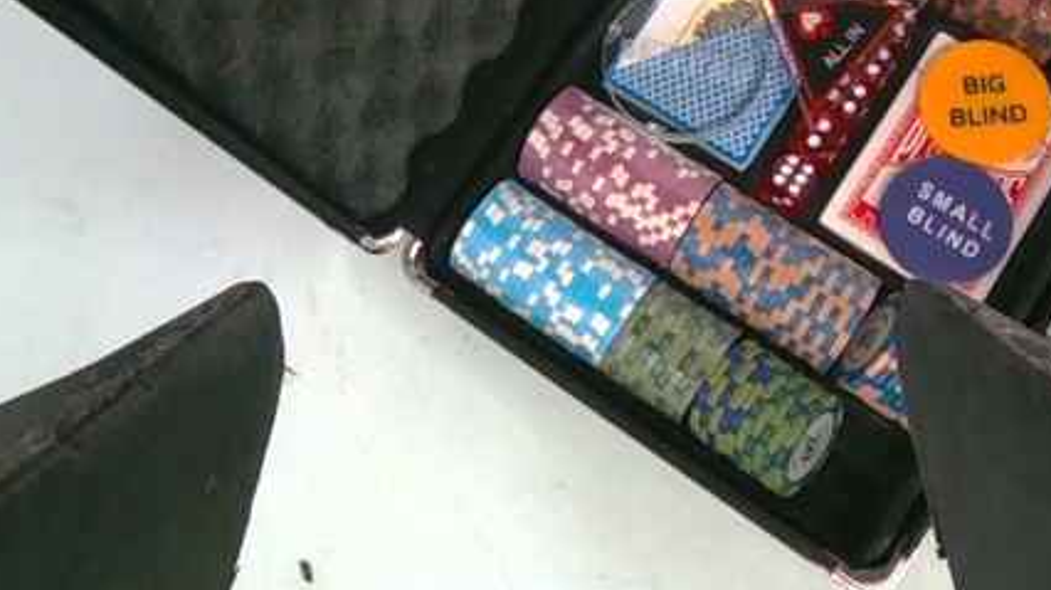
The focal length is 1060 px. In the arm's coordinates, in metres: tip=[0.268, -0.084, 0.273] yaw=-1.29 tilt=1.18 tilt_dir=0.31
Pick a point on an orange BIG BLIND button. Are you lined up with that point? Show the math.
Orange BIG BLIND button: pixel (980, 90)
Going straight down, the gripper lands at: (643, 430)
Error right in the picture ≈ 0.128 m
Error up in the picture ≈ 0.123 m
Picture right, in the arm's axes = (cos(yaw), sin(yaw)) = (cos(-1.29), sin(-1.29)) = (0.277, -0.961)
Picture up, in the arm's axes = (-sin(yaw), cos(yaw)) = (0.961, 0.277)
Move = error right × picture right + error up × picture up = 0.128 × (0.277, -0.961) + 0.123 × (0.961, 0.277) = (0.154, -0.089) m
Target = tip + move = (0.268, -0.084) + (0.154, -0.089) = (0.422, -0.173) m
Distance to move = √(0.154² + (-0.089)²) = 0.178 m
Lined up (within 0.02 m)? 0.178 ≥ 0.02, so no
